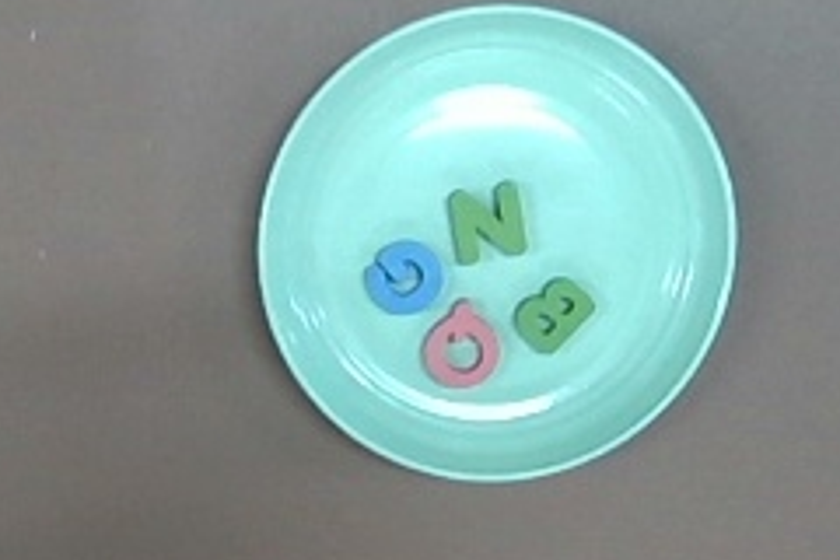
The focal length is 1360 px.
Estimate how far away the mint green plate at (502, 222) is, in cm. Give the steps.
Real size: about 19.8 cm
Edges: (497, 8), (497, 481)
Size in the image = 481 - 8 = 473 px
Depth = focal length * real size / size in the image = 1360 * 19.8 / 473 = 56.9 cm
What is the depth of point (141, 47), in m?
0.58
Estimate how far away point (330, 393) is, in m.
0.59
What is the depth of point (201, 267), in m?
0.60
